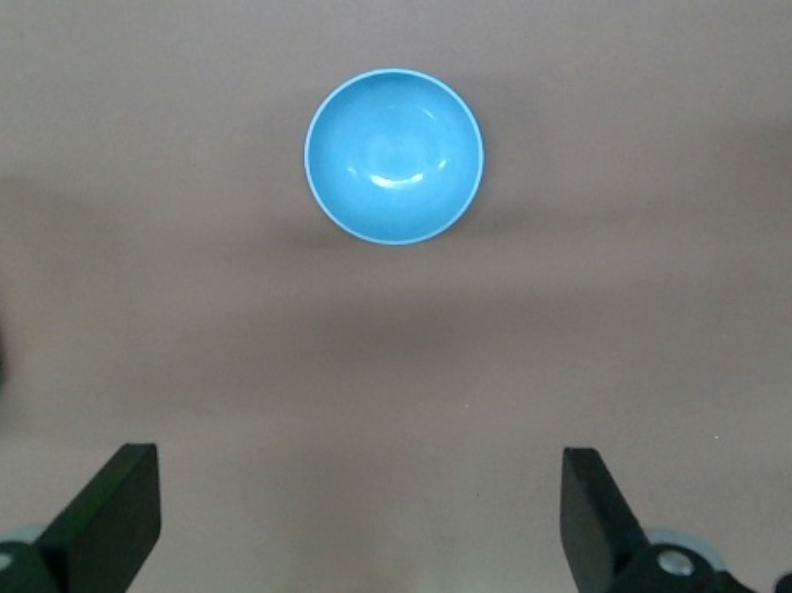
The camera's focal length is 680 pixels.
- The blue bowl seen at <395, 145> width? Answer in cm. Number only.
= 13.5
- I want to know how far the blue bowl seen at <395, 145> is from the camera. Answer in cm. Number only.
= 54.8
